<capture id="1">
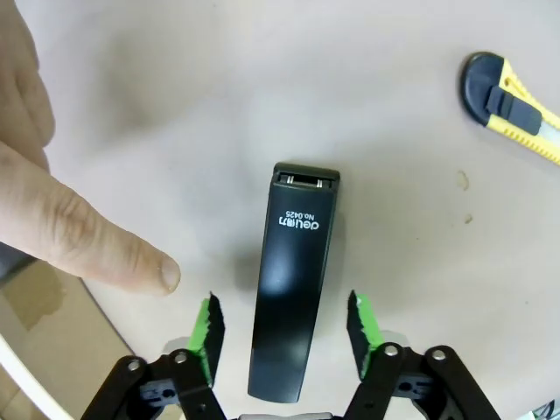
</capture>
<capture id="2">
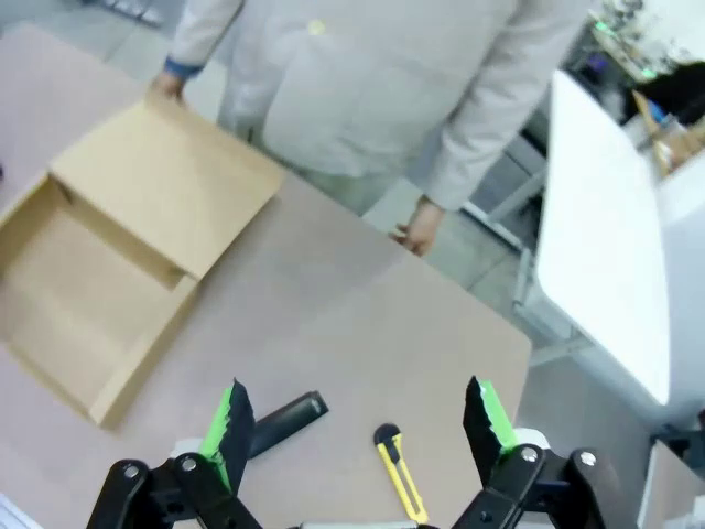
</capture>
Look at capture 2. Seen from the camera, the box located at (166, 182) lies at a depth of 0.420 m.
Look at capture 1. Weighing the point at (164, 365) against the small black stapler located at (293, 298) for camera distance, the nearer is the point at (164, 365).
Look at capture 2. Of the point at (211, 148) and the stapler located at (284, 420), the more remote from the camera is the point at (211, 148).
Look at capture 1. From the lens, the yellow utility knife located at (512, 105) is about 0.116 m away.
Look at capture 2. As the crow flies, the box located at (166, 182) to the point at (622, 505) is 0.476 m.
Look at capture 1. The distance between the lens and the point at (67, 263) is 0.079 m.
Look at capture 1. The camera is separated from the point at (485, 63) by 0.114 m.
